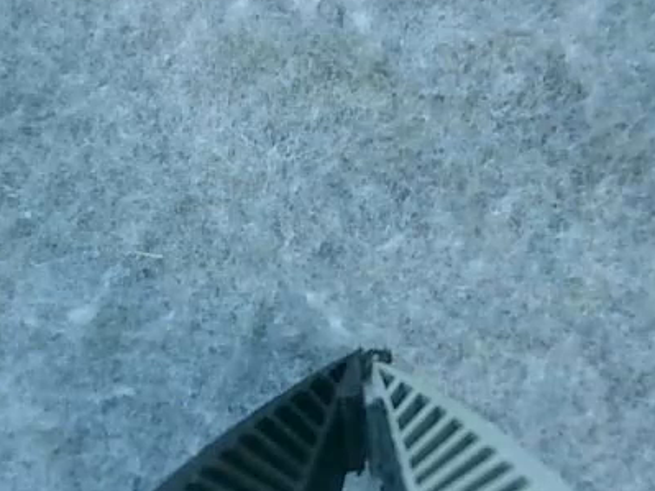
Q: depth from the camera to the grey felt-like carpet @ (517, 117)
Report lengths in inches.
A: About 5.2 in from the camera.
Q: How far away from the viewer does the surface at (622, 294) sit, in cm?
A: Depth: 12.5 cm.
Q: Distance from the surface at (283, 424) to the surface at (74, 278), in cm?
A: Estimated: 6.5 cm.
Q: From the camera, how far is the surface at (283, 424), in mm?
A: Close to 109 mm.
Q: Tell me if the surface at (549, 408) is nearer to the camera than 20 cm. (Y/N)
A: Y
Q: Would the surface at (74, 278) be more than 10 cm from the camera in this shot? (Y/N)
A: Y
